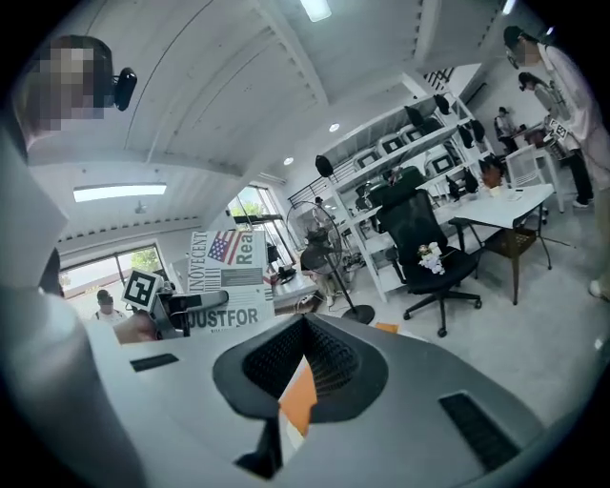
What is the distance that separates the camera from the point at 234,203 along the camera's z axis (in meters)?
5.549

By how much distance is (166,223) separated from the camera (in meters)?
2.699

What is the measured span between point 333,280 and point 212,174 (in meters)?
2.727

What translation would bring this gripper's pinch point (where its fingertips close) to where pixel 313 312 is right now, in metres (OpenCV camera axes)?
(0.218, 1.066, 2.049)

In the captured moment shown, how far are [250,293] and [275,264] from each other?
544.5cm

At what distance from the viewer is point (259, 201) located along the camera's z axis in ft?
23.477

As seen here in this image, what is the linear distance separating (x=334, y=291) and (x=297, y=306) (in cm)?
67.3

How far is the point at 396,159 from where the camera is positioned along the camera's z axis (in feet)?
4.335

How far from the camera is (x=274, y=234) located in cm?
700.6

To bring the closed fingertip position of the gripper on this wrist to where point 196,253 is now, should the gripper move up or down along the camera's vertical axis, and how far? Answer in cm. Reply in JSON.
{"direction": "up", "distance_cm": 3.1}

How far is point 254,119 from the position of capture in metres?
1.663

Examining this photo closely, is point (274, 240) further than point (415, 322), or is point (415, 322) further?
point (274, 240)

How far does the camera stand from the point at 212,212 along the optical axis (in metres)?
3.326

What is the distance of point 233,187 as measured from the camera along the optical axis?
2.820m

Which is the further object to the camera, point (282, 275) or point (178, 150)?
point (282, 275)

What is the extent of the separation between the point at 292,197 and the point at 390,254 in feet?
27.996

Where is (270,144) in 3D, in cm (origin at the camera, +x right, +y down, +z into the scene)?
(-53.4, -176.9, 226.8)

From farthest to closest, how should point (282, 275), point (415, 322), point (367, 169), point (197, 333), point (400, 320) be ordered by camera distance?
point (282, 275) → point (367, 169) → point (400, 320) → point (415, 322) → point (197, 333)

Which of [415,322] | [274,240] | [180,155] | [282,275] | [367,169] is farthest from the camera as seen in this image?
[274,240]

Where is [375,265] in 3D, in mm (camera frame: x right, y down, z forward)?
(1151, 355, 2035)

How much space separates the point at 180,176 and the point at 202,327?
2.807m

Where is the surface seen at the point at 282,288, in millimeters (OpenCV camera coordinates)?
(-450, 1200, 3622)

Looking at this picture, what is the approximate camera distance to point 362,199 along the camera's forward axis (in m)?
2.123

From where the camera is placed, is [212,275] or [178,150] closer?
[212,275]

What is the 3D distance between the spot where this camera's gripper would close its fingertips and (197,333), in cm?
23.9

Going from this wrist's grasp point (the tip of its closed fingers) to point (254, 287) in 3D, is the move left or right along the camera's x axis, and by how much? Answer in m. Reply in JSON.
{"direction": "left", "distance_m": 0.086}

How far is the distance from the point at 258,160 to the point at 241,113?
98.8 cm
